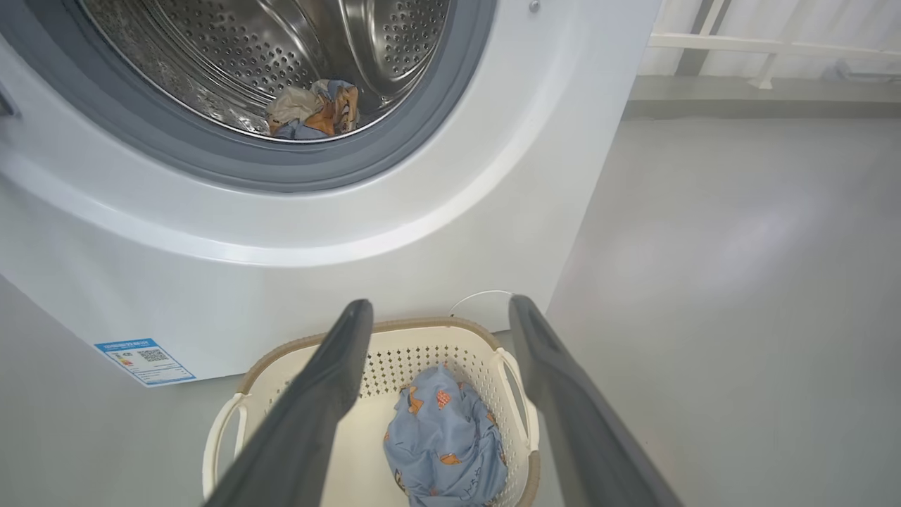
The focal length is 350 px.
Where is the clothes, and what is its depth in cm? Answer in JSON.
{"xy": [443, 443], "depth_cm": 36.1}
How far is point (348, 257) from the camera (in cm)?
35.6
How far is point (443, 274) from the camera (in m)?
0.405
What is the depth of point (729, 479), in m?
0.411
